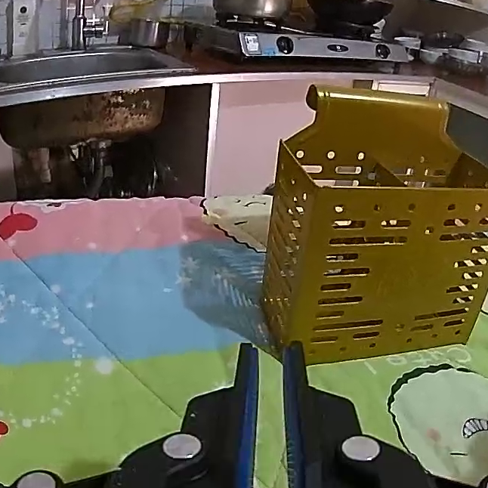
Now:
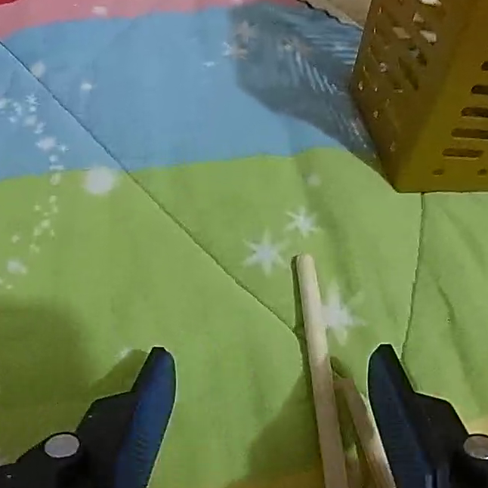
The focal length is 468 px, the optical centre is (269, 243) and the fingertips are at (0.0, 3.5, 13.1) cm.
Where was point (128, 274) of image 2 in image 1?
[124, 418]
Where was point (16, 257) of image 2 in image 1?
[57, 407]
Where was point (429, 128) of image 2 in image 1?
[296, 329]
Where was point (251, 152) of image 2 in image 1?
[193, 348]
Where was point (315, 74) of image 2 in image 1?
[236, 293]
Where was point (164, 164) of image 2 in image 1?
[142, 357]
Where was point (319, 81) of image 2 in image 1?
[238, 298]
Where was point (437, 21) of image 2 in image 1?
[293, 265]
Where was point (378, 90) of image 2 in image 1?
[272, 304]
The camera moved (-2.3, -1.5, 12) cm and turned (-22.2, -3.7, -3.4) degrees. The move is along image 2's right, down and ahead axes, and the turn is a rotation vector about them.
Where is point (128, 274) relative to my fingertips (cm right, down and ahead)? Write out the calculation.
Same point in image 1: (124, 418)
Lens distortion: too large to triangulate
Depth ≈ 14.3 cm
Right of the camera ≈ -4.5 cm
Down from the camera ≈ 1.0 cm
Offset = (right, down, depth) - fingertips = (-4.5, 1.0, 14.3) - (0.0, 3.5, 13.1) = (-4.5, -2.5, 1.2) cm
If I closed now, would that point be between the fingertips? no
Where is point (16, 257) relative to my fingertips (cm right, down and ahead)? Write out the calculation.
Same point in image 1: (57, 407)
Lens distortion: too large to triangulate
Depth ≈ 14.0 cm
Right of the camera ≈ -8.4 cm
Down from the camera ≈ 0.5 cm
Offset = (right, down, depth) - fingertips = (-8.4, 0.5, 14.0) - (0.0, 3.5, 13.1) = (-8.4, -3.0, 0.9) cm
If I closed now, would that point be between the fingertips? no
